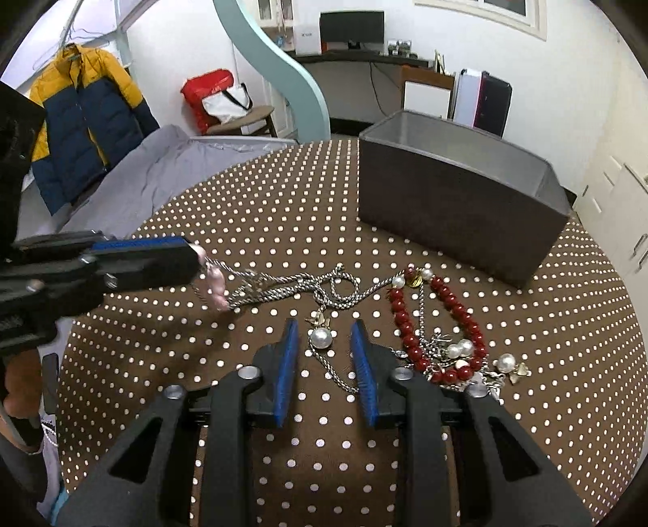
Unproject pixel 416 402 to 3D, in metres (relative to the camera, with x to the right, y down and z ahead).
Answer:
(0.027, 0.039, 0.061)

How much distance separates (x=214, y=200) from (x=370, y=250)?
15.7 centimetres

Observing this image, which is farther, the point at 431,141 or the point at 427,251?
the point at 431,141

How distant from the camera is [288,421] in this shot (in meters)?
0.100

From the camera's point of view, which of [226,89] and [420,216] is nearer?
[420,216]

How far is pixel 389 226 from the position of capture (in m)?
0.176

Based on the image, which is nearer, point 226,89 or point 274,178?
point 274,178

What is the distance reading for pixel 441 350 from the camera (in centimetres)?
11.4

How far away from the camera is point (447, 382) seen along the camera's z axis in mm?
100

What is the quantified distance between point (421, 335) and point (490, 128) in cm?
156.6

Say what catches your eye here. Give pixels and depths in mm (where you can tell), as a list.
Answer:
- silver chain necklace (299, 283)
- red bead bracelet (441, 324)
- round table (242, 202): 212 mm
- dark open box (462, 199): 127 mm
- teal curved post (283, 68): 534 mm

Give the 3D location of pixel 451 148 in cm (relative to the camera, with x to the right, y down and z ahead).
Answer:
(11.3, -10.3, 18.4)

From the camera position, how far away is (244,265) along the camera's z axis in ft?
0.536

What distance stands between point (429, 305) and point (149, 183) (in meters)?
0.924

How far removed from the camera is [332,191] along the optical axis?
21.1 cm

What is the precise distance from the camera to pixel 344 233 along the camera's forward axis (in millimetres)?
177

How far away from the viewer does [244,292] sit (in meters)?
0.149

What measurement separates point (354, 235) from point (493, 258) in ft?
0.324
